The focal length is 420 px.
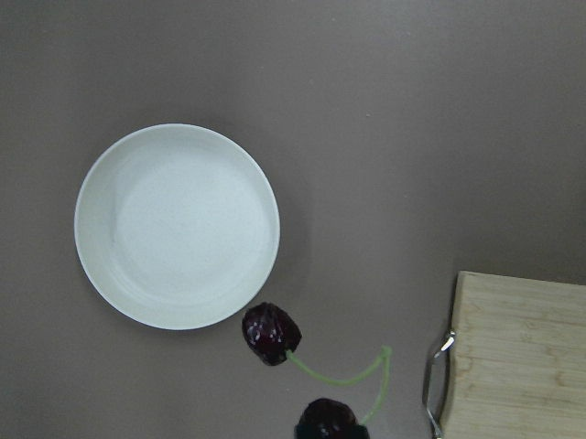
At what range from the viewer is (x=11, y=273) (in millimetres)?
434

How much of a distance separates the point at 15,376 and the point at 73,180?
0.211 meters

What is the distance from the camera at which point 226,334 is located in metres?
0.438

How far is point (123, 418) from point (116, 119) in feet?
1.013

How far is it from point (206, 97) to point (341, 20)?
0.528ft

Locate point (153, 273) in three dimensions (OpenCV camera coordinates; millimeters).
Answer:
(-144, 57, 432)

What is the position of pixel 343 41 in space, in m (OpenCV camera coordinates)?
(0.051, -0.183, 0.438)

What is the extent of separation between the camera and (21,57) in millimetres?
432

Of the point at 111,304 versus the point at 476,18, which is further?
the point at 476,18

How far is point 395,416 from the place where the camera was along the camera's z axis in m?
0.441

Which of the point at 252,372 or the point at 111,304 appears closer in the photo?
the point at 111,304

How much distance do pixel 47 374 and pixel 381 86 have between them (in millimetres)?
456

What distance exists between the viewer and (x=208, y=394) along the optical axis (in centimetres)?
43.8

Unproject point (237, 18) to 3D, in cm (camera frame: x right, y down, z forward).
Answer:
(-5.8, -20.6, 43.5)

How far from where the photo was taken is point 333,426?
205 mm

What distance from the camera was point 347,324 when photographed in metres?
0.441

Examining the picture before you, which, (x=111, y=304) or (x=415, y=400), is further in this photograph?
(x=415, y=400)

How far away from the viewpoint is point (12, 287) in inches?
17.09

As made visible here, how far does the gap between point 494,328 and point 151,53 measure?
44.8 cm

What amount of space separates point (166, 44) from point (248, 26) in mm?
87

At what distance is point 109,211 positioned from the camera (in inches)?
16.76
